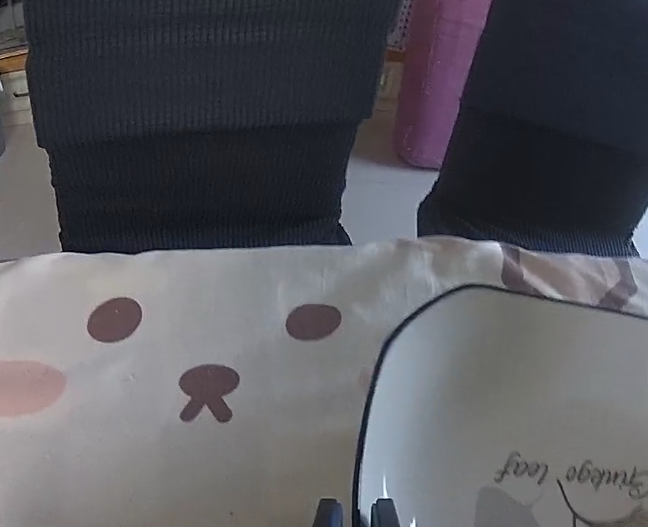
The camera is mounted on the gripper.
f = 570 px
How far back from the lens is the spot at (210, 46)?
around 0.559 m

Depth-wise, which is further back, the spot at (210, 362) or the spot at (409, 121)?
the spot at (409, 121)

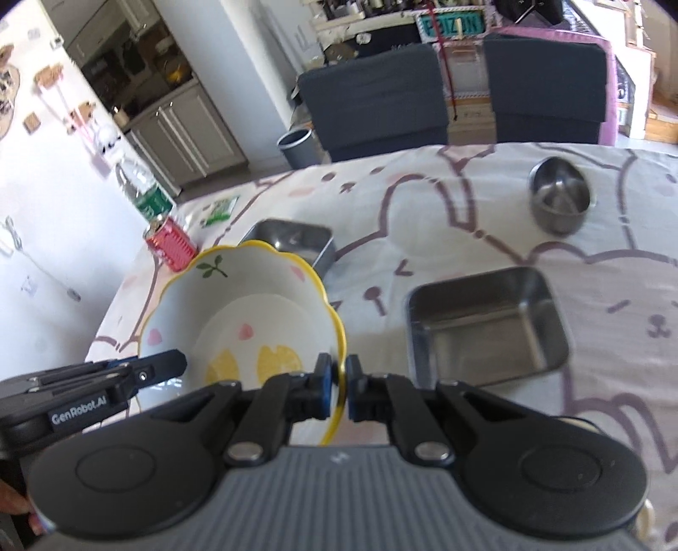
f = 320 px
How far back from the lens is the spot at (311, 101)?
around 0.751 m

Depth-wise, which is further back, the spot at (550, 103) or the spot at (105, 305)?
the spot at (105, 305)

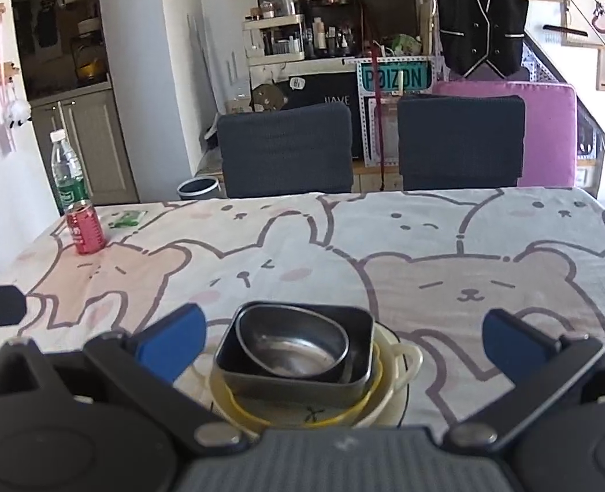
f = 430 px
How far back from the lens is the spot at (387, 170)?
around 2.323 m

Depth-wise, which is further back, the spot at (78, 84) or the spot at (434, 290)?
the spot at (78, 84)

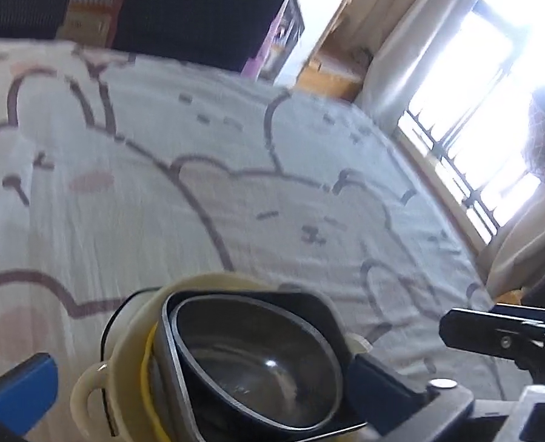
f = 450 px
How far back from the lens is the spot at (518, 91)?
around 2.394 m

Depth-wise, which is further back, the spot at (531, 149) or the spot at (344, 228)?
the spot at (531, 149)

